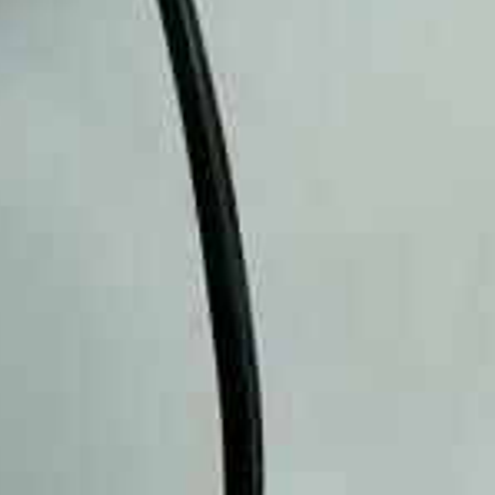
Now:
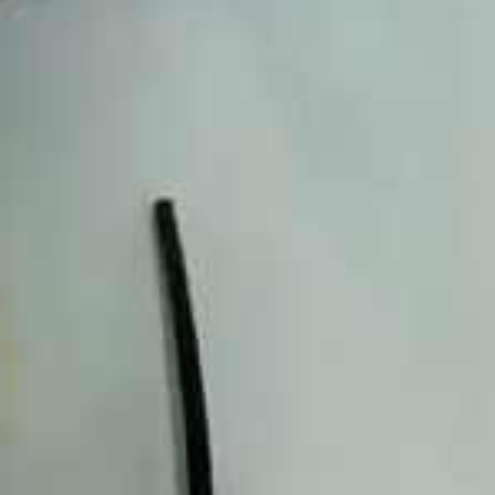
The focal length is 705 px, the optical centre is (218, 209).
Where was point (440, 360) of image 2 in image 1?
[175, 236]
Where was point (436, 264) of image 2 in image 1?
[168, 184]
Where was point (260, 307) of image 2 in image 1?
[59, 224]
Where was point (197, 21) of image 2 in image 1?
out of view
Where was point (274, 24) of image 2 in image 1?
[50, 62]
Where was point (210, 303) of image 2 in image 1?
[29, 227]
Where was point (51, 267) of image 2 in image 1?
out of view
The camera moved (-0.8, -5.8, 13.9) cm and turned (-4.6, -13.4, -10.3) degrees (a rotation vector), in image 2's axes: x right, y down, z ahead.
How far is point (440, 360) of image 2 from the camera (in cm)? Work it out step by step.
Same point in image 1: (175, 236)
Lens distortion: too large to triangulate
Depth by eye ≈ 20.6 cm
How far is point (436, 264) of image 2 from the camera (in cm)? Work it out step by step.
Same point in image 1: (168, 184)
Lens distortion: too large to triangulate
Depth by eye ≈ 22.9 cm
